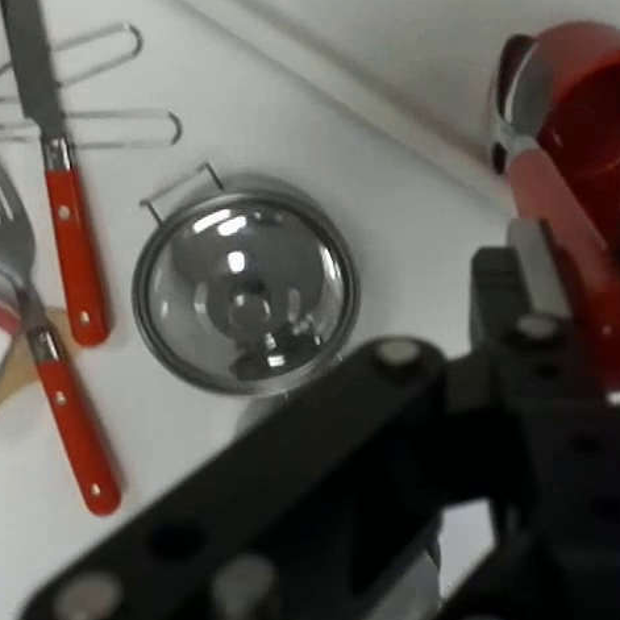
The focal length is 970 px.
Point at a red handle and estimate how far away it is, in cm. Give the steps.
Position in the image: (74, 244)
Edges: (65, 170), (93, 345)
Size in pixels = sqrt((93 - 65)**2 + (345 - 170)**2) = 177 px
Actual size ~ 8.1 cm
Distance = focal length * actual size / size in pixels = 970 * 8.1 / 177 = 44.4 cm
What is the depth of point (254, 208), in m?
0.41
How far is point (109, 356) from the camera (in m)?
0.45
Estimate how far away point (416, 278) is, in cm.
46.1
